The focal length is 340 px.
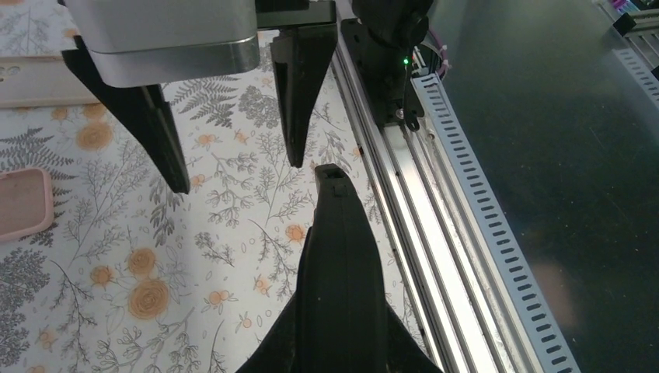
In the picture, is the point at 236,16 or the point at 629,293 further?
the point at 629,293

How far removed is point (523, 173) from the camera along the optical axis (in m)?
0.447

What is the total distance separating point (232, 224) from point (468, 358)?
0.952ft

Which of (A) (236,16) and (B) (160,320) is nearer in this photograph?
(A) (236,16)

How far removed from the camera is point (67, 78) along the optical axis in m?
0.436

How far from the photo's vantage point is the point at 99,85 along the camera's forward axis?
132mm

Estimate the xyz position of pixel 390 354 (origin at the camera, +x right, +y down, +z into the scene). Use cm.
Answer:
(1.2, 3.5, 6.8)

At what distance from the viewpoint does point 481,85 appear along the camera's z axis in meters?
0.507

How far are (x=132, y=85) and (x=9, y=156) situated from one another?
1.422 feet

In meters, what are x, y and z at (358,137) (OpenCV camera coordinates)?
(0.037, -0.064, 0.449)

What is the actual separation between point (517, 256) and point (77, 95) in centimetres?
58.3

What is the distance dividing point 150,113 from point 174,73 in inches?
2.64

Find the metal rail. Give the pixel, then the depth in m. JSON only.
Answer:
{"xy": [435, 210], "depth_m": 0.417}

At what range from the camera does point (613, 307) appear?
381mm

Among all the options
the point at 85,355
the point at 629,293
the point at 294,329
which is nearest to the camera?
the point at 294,329

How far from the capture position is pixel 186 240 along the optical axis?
0.367m

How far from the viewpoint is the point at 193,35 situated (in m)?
0.084

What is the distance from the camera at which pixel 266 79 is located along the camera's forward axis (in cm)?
47.2
